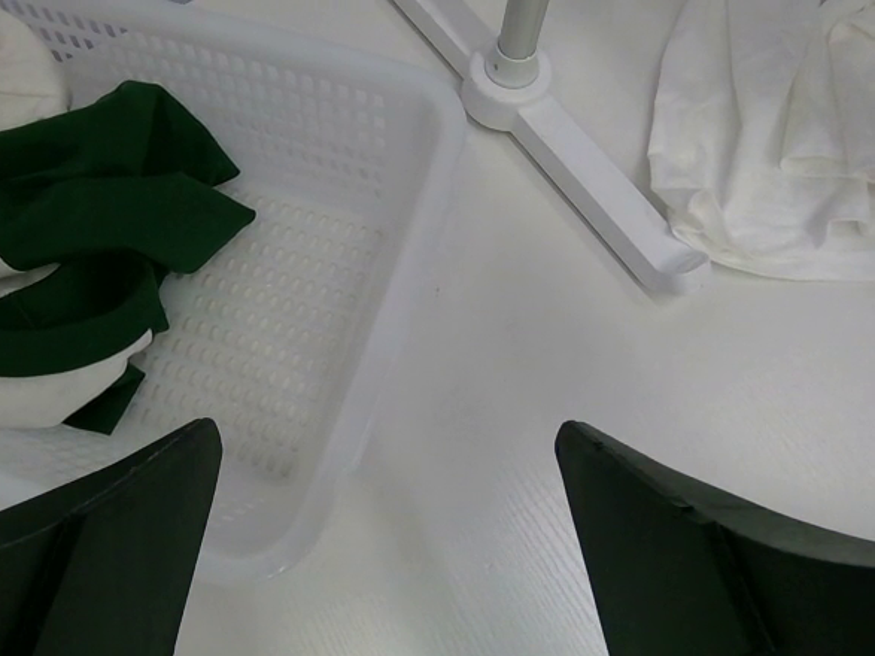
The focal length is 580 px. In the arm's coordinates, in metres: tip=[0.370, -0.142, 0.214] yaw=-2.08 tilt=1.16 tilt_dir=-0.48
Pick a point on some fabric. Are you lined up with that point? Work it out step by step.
Fabric: at (97, 193)
Where the gripper would land if lowered straight down: (417, 496)
Error right in the picture ≈ -0.171 m
Error up in the picture ≈ 0.153 m
Picture right, in the arm's axes = (cos(yaw), sin(yaw)) = (cos(-2.08), sin(-2.08)) = (-0.487, -0.873)
Picture up, in the arm's axes = (-sin(yaw), cos(yaw)) = (0.873, -0.487)
Move = error right · picture right + error up · picture up = -0.171 · (-0.487, -0.873) + 0.153 · (0.873, -0.487) = (0.217, 0.075) m
Goal = tip + move = (0.370, -0.142) + (0.217, 0.075) = (0.587, -0.067) m
Length of the move = √(0.217² + 0.075²) = 0.230 m
Lined up (within 0.02 m)? 0.230 ≥ 0.02, so no
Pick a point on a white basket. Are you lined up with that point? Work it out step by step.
White basket: at (343, 137)
Where the gripper would land if lowered straight down: (417, 496)
Error right in the picture ≈ -0.042 m
Error up in the picture ≈ 0.202 m
Picture right, in the arm's axes = (cos(yaw), sin(yaw)) = (cos(-2.08), sin(-2.08)) = (-0.487, -0.873)
Picture up, in the arm's axes = (-sin(yaw), cos(yaw)) = (0.873, -0.487)
Move = error right · picture right + error up · picture up = -0.042 · (-0.487, -0.873) + 0.202 · (0.873, -0.487) = (0.197, -0.062) m
Goal = tip + move = (0.370, -0.142) + (0.197, -0.062) = (0.567, -0.204) m
Length of the move = √(0.197² + (-0.062)²) = 0.207 m
Lined up (within 0.02 m)? 0.207 ≥ 0.02, so no
